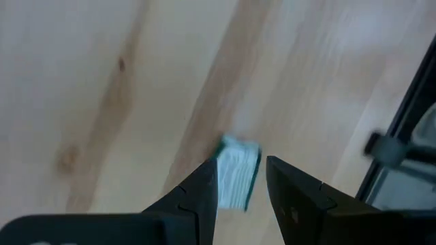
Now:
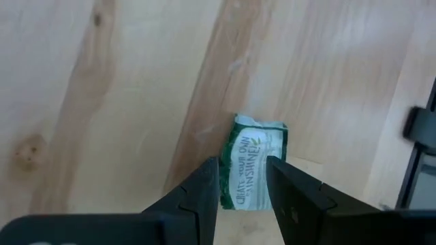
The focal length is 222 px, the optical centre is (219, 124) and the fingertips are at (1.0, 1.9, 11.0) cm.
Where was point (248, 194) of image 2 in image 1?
[224, 197]
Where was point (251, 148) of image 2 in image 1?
[231, 162]
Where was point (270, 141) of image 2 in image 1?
[247, 157]
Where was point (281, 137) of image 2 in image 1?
[256, 155]
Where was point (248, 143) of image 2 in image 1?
[230, 158]
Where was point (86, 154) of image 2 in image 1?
[108, 162]
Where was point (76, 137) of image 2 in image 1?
[102, 150]
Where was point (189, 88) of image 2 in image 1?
[188, 113]
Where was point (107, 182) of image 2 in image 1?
[123, 182]
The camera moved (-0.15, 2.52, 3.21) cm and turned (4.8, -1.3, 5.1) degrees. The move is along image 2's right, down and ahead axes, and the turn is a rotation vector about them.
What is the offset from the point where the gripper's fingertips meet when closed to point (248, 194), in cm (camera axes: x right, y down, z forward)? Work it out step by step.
Same point in image 1: (224, 197)
Lens distortion: small
With the camera's turn undone = (224, 197) rotated by (-4.8, 1.3, -5.1) degrees = (237, 217)
Disparity in y = 217 − 194 = 23 px
Pixels from centre = 217 − 124 = 93 px
Depth = (focal length × move down − pixels from centre × move ahead) ÷ disparity = (222 × 2.52 − 93 × 3.21) ÷ 23 = (559.44 − 298.53) ÷ 23 = 260.91 ÷ 23 = 11.3 cm
Right of the camera = (x − centre x) × depth ÷ focal length = (248 − 219) × 11.3 ÷ 222 = 1.5 cm
Down from the camera = (y − centre y) × depth ÷ focal length = (194 − 124) × 11.3 ÷ 222 = 3.6 cm
Offset = (right, down, depth) − fingertips = (1.5, 3.6, 11.3) − (1.0, 1.9, 11.0) = (0.5, 1.7, 0.3) cm
Between the fingers? maybe
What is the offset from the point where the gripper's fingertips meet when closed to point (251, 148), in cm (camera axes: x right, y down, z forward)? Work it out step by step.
Same point in image 1: (231, 162)
Lens distortion: small
With the camera's turn undone = (231, 162) rotated by (-4.8, 1.3, -5.1) degrees = (241, 180)
Disparity in y = 180 − 148 = 32 px
Pixels from centre = 180 − 124 = 56 px
Depth = (focal length × move down − pixels from centre × move ahead) ÷ disparity = (222 × 2.52 − 56 × 3.21) ÷ 32 = (559.44 − 179.76) ÷ 32 = 379.68 ÷ 32 = 11.9 cm
Right of the camera = (x − centre x) × depth ÷ focal length = (251 − 219) × 11.9 ÷ 222 = 1.7 cm
Down from the camera = (y − centre y) × depth ÷ focal length = (148 − 124) × 11.9 ÷ 222 = 1.3 cm
Offset = (right, down, depth) − fingertips = (1.7, 1.3, 11.9) − (1.0, 1.9, 11.0) = (0.7, -0.6, 0.9) cm
Between the fingers? maybe
